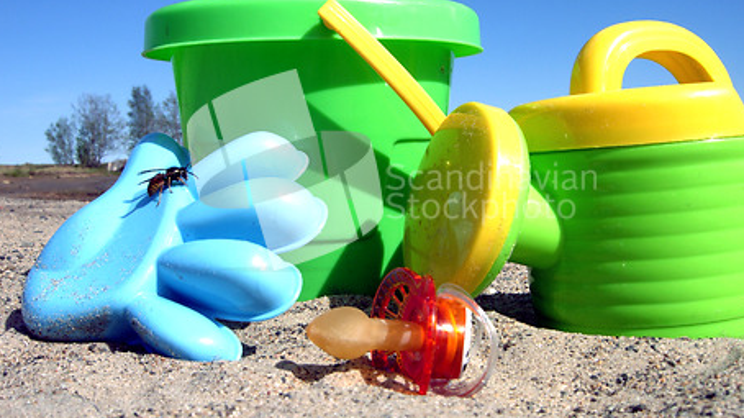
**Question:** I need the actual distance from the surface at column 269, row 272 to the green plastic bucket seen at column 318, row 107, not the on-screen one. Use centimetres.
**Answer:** 9.4

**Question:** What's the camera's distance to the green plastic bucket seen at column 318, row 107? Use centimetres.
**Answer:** 48.2

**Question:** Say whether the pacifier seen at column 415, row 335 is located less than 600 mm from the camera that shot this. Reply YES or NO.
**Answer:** YES.

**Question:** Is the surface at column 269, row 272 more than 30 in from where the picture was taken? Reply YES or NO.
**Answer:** NO.

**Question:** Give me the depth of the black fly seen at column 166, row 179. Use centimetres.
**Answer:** 47.2

